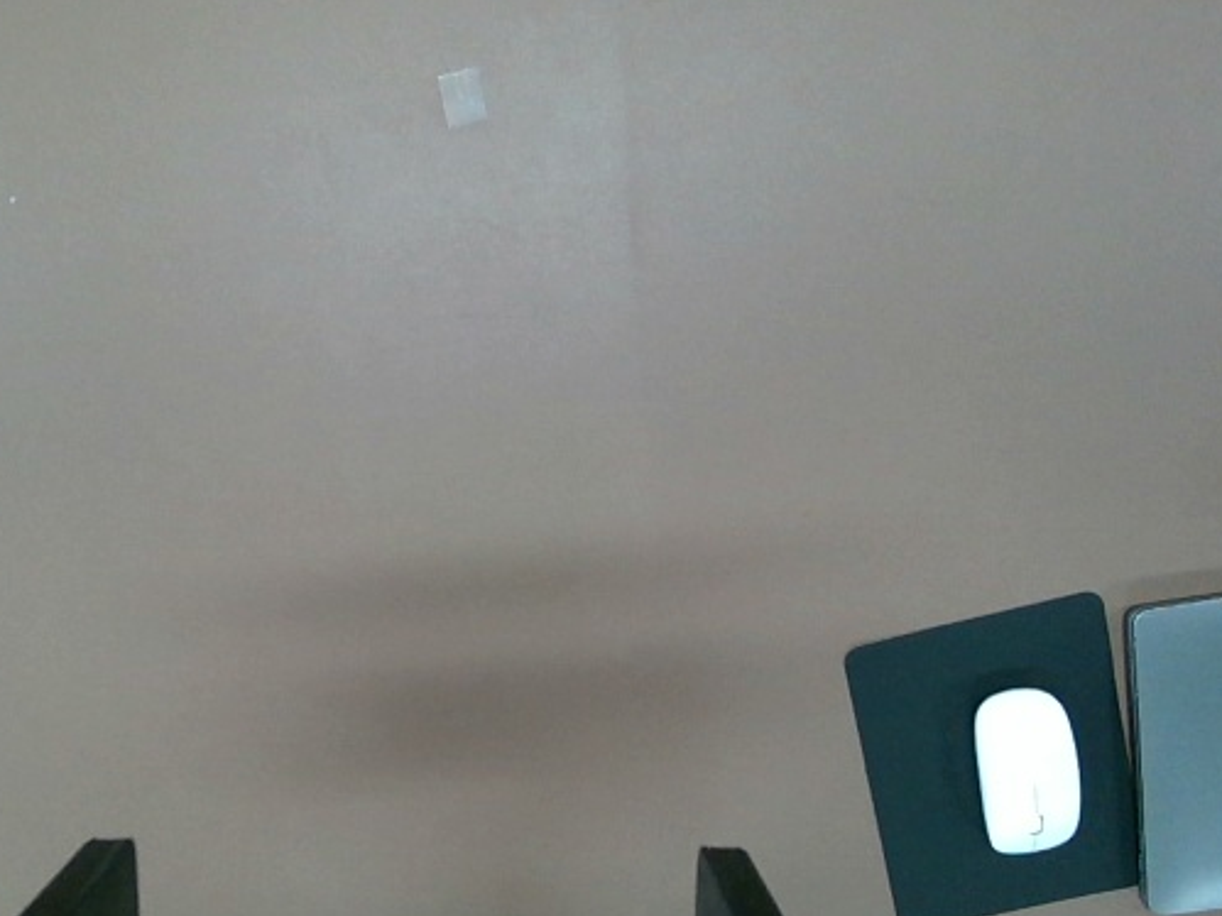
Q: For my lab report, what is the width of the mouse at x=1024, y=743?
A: 60 millimeters.
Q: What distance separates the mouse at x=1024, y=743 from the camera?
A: 588 millimeters.
